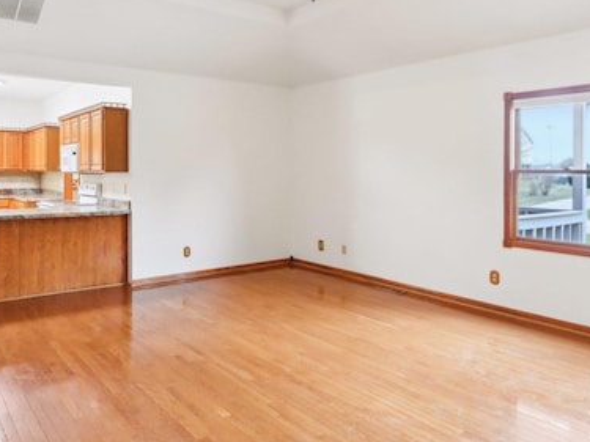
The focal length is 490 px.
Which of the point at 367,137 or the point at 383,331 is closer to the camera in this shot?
the point at 383,331

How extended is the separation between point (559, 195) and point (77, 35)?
4.66m

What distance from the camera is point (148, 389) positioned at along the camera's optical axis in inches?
119

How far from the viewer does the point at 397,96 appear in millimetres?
5605

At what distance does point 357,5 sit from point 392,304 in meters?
2.94

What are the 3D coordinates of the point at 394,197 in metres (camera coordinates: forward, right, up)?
(5.73, 1.08, 0.28)

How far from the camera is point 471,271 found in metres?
5.13

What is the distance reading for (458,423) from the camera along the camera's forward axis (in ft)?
9.38

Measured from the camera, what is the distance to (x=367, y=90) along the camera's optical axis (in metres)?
5.88

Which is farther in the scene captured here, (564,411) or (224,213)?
(224,213)

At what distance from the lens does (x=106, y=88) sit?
5.86 metres

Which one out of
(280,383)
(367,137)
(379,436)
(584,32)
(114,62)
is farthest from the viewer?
(367,137)

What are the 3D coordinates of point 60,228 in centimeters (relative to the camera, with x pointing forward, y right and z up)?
(505, -253, -9)

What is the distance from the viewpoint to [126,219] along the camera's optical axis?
216 inches

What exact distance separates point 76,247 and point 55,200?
2.90 m

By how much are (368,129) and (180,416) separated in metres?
4.12

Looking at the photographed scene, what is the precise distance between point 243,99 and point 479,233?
3.25 m

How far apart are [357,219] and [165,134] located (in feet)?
8.28

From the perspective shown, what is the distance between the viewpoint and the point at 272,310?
4.80 meters

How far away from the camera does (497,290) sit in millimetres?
4947

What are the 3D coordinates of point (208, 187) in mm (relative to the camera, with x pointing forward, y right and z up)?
(6074, -1102, 421)

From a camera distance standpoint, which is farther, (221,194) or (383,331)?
(221,194)

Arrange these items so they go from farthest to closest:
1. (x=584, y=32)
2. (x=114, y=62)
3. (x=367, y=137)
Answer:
(x=367, y=137), (x=114, y=62), (x=584, y=32)
